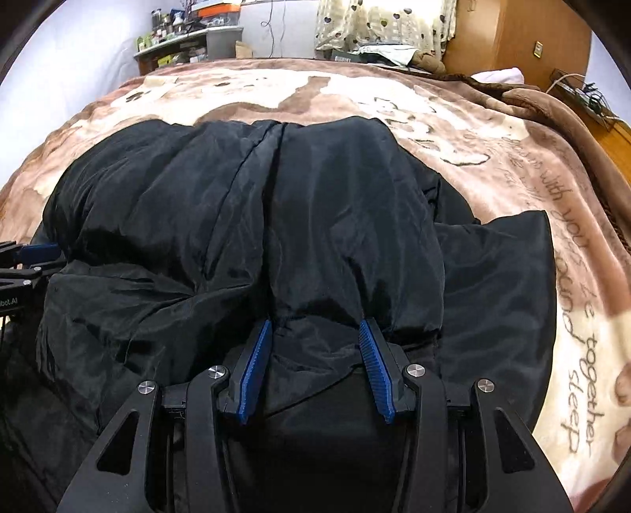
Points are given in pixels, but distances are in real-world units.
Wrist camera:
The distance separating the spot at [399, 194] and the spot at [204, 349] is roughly 12.0 centimetres.
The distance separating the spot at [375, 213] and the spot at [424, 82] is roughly 89.5 centimetres.
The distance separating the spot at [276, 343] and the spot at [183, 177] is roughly 10.6 centimetres.
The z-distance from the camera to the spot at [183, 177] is 12.1 centimetres.
